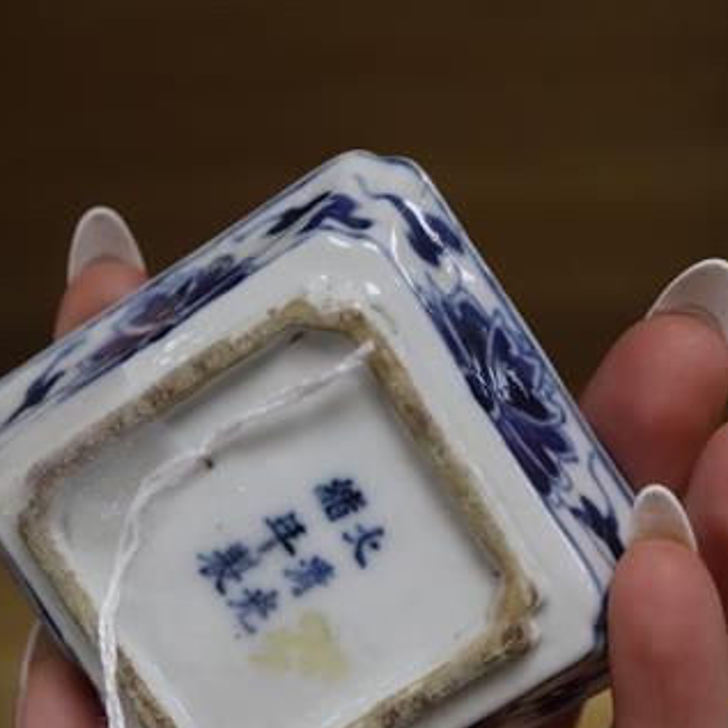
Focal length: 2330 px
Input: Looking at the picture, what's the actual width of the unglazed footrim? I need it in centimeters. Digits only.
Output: 4.8
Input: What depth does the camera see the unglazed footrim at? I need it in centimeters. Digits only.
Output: 26.8
